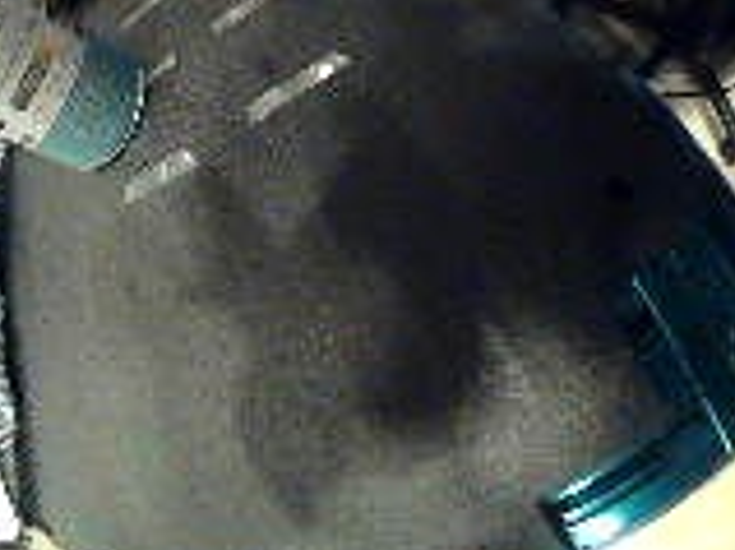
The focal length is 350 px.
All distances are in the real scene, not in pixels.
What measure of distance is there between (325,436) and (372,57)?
0.14 m

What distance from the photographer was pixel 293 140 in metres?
0.12

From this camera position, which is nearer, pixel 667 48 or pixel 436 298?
pixel 436 298

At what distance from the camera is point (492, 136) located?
10.0cm

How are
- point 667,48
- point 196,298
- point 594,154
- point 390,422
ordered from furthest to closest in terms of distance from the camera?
point 667,48 → point 196,298 → point 390,422 → point 594,154

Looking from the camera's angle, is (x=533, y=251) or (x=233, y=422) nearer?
(x=533, y=251)

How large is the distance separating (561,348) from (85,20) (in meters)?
0.39

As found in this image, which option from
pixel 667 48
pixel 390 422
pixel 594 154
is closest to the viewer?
pixel 594 154

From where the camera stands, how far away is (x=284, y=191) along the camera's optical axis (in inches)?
4.86

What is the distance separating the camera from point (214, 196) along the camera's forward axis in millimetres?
134

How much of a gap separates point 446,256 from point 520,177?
33 millimetres

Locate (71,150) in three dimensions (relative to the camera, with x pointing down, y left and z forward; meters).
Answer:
(-0.045, 0.148, 0.135)

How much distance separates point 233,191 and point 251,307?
0.04m

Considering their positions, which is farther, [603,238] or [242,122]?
[242,122]

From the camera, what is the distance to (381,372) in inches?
4.46

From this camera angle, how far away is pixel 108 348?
15.5 cm

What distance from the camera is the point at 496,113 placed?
100 millimetres

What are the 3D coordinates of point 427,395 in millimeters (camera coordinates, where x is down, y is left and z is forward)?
(37, -17, 109)

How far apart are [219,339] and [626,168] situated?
0.493ft

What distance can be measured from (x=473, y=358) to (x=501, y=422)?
0.02 meters

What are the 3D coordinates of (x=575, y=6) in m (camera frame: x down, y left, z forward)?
(-0.744, -0.649, 0.723)

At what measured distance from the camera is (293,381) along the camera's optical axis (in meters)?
0.12

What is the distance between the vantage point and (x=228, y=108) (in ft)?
0.44
